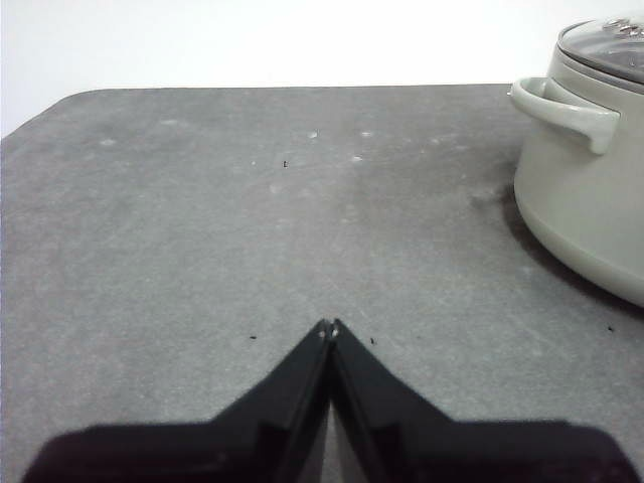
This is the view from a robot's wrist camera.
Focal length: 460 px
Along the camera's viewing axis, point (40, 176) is 455 mm out.
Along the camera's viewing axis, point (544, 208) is 310 mm out.
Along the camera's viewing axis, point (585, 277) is 301 mm out.
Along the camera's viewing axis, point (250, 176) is 454 mm out.
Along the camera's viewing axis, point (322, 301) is 302 mm out.
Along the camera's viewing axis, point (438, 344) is 270 mm out.
